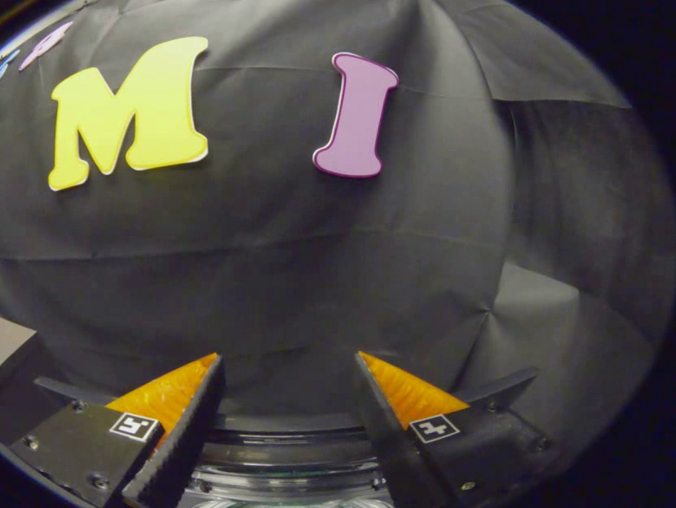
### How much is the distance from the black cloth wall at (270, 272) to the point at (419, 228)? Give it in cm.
That's roughly 31.6 cm.

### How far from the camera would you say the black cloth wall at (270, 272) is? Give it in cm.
The depth is 50.1 cm.

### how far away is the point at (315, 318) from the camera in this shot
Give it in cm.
Somewhere near 58.3 cm.

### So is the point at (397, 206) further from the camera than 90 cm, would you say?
No.

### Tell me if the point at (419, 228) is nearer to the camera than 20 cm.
No.

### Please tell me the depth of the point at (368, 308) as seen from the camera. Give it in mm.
598 mm, roughly.

